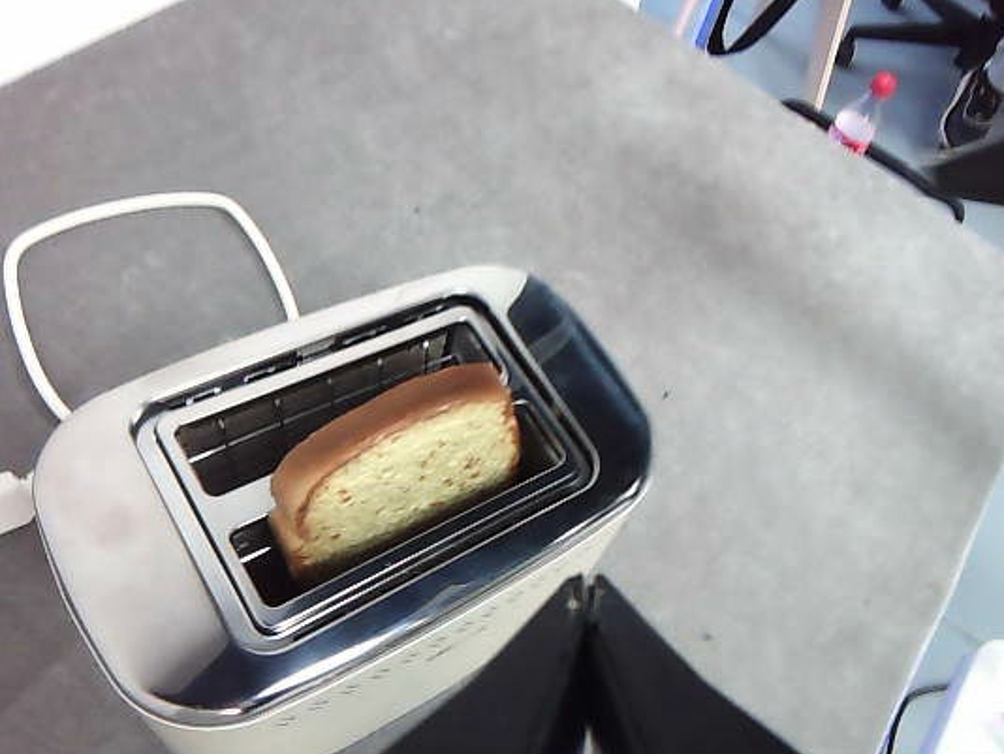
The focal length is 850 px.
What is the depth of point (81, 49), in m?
0.672
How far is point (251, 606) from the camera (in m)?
0.326
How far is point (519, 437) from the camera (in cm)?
39.9
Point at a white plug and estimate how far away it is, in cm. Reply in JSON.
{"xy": [0, 497], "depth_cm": 47.1}
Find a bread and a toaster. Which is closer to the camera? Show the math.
Bread: pixel (431, 444), depth ≈ 35.6 cm
Toaster: pixel (256, 670), depth ≈ 31.4 cm
Comparison: 31.4 < 35.6
Closer: toaster
